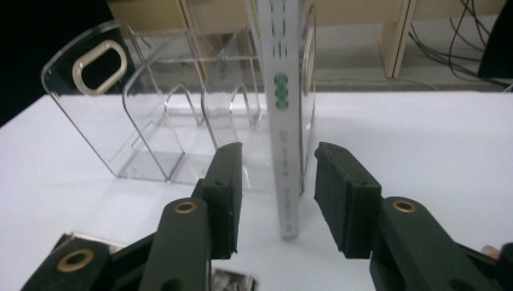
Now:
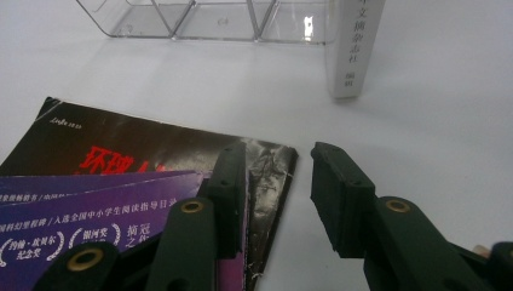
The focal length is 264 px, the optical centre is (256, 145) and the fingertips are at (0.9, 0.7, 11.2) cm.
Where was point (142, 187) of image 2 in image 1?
out of view
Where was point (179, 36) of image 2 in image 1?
[173, 181]
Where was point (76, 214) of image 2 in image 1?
out of view
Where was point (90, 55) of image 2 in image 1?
[100, 192]
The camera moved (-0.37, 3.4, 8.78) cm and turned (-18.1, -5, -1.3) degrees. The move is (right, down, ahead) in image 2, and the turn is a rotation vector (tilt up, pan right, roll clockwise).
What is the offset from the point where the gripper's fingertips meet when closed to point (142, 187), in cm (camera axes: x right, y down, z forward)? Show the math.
Match in image 1: out of view, so can't triangulate
Depth ≈ 14.0 cm
Right of the camera = (x − centre x) × depth ÷ focal length = (142 − 256) × 14.0 ÷ 264 = -6.0 cm
Down from the camera = (y − centre y) × depth ÷ focal length = (187 − 145) × 14.0 ÷ 264 = 2.2 cm
Offset = (right, down, depth) − fingertips = (-6.0, 2.2, 14.0) − (0.9, 0.7, 11.2) = (-6.9, 1.5, 2.8) cm
Between the fingers? no
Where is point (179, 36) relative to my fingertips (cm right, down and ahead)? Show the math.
Match in image 1: (173, 181)
Lens distortion: small
Without the rotation = (173, 181) rotated by (18.1, 5, 1.3) degrees = (197, 95)
Parallax in y = 95 − 36 = 59 px
Pixels from centre = 95 − 145 = -50 px
Depth = (focal length × move down − pixels from centre × move ahead) ÷ parallax = (264 × 3.4 − (-50) × 8.78) ÷ 59 = (897.6 − (-439)) ÷ 59 = 1336.6 ÷ 59 = 22.7 cm
Right of the camera = (x − centre x) × depth ÷ focal length = (179 − 256) × 22.7 ÷ 264 = -6.6 cm
Down from the camera = (y − centre y) × depth ÷ focal length = (36 − 145) × 22.7 ÷ 264 = -9.4 cm
Offset = (right, down, depth) − fingertips = (-6.6, -9.4, 22.7) − (0.9, 0.7, 11.2) = (-7.5, -10.1, 11.5) cm
Between the fingers? no
